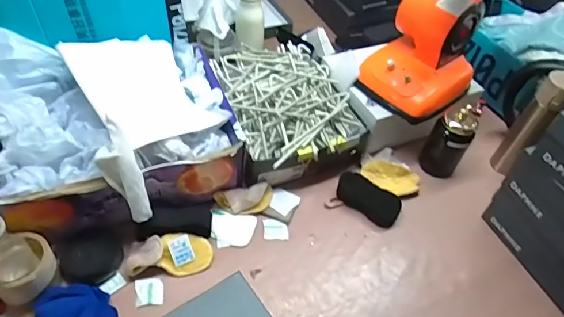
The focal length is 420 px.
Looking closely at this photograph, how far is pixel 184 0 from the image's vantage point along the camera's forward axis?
1.23m

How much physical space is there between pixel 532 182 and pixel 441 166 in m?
0.21

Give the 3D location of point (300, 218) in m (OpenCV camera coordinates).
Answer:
(0.035, 0.112, 0.794)

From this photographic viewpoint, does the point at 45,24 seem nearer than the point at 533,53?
Yes

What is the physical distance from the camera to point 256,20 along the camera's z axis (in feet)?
3.12

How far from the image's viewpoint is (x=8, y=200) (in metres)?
0.60

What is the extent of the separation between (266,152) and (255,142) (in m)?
0.04

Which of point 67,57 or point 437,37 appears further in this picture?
point 437,37

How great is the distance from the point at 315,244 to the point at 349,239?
64mm

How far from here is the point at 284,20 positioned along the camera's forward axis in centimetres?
123.8

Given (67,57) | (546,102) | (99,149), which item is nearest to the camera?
(99,149)

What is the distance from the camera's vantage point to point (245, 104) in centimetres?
82.7

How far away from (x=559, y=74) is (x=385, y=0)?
505 mm

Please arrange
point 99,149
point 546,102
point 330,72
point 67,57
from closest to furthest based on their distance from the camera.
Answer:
point 99,149 < point 67,57 < point 546,102 < point 330,72

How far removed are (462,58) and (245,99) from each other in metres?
0.45

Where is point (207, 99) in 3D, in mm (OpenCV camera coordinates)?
(-139, -110, 785)

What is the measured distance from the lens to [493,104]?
1045 millimetres

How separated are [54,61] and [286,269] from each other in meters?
0.55

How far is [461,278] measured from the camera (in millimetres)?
748

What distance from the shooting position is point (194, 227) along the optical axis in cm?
72.1

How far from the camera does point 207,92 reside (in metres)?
0.80

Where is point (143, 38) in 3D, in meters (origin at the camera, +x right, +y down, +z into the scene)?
(-0.265, -0.228, 0.797)

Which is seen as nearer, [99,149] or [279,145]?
[99,149]
